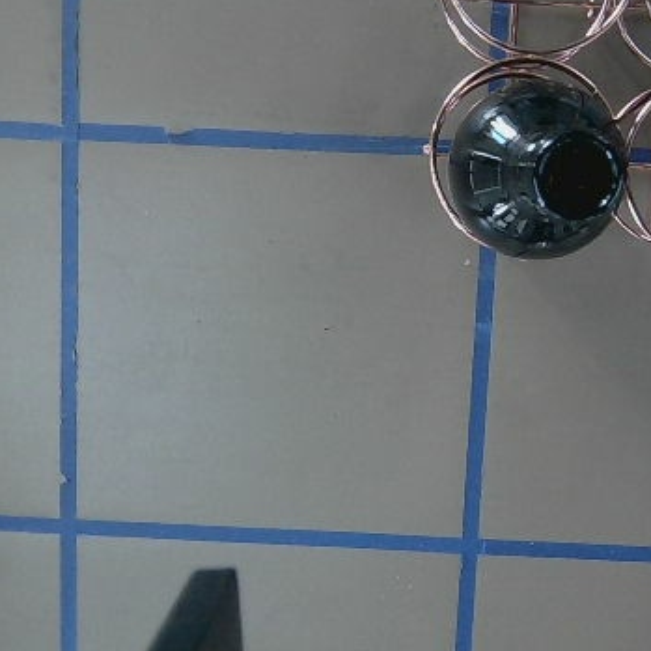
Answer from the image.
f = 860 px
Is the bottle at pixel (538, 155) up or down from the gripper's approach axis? Up
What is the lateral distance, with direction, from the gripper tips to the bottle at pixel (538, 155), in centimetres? 1.8 centimetres right
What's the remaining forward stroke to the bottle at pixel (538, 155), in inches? Approximately 3.8 inches
